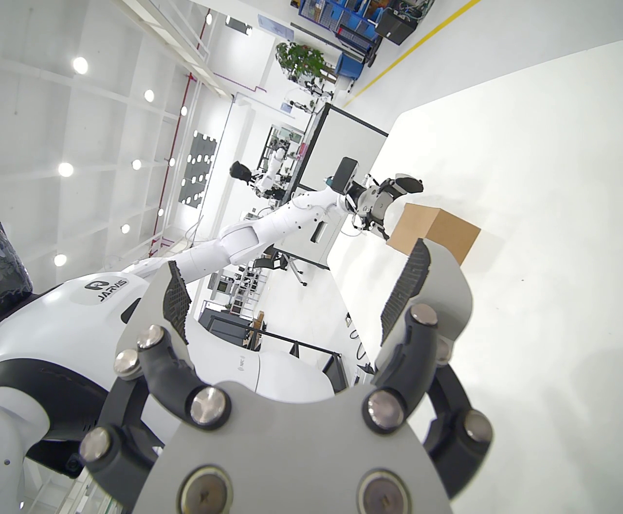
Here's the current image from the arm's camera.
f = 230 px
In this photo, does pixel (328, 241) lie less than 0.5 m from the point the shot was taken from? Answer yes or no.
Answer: No.
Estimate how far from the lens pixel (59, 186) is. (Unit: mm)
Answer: 3408 mm.
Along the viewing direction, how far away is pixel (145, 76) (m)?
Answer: 4.071 m.
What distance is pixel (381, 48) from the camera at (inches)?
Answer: 149.1 in.
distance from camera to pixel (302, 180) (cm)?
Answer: 110.5 cm.
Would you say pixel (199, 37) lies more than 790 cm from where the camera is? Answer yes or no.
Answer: No.
